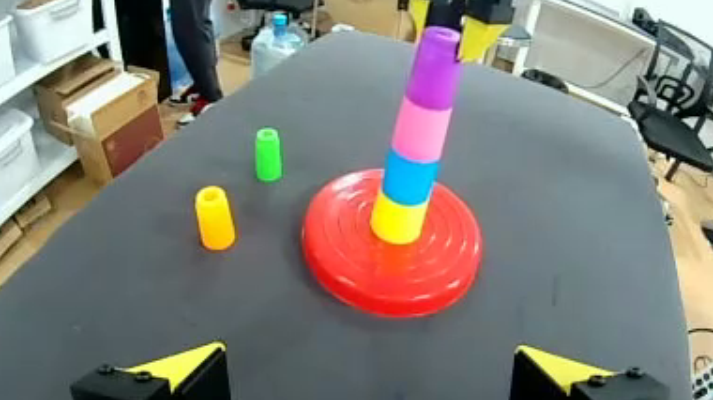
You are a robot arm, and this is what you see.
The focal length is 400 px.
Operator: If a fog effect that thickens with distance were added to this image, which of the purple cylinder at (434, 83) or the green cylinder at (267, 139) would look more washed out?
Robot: the green cylinder
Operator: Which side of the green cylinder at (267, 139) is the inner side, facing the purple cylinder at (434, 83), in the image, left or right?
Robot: right
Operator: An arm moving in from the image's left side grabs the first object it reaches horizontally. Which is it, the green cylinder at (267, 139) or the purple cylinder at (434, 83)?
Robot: the green cylinder
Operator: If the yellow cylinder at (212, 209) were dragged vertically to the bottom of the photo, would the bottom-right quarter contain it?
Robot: no
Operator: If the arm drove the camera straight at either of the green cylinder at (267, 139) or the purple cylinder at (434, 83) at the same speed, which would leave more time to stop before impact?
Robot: the green cylinder
